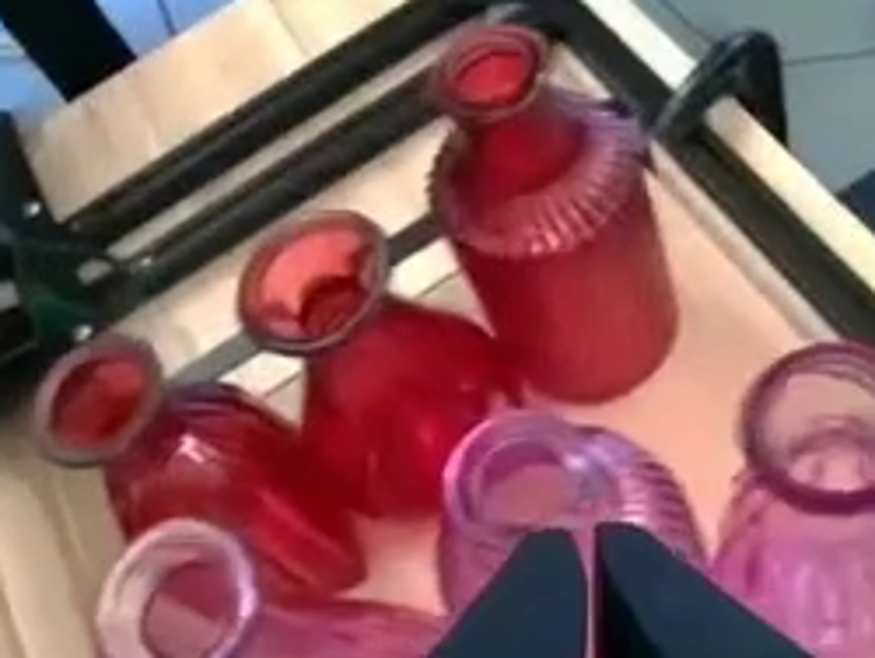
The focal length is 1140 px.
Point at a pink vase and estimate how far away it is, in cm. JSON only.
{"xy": [838, 537], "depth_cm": 24.3}
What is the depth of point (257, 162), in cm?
65.6
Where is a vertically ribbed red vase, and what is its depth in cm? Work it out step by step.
Pixel: (540, 204)
Opposite edges: (459, 257), (646, 161)
Apparent size = √((646 - 459)² + (257 - 161)²) = 210 px
True size ≈ 5.6 cm
Distance = focal length × true size / apparent size = 1140 × 5.6 / 210 = 30.4 cm
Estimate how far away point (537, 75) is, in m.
0.281
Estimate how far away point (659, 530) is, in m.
0.241
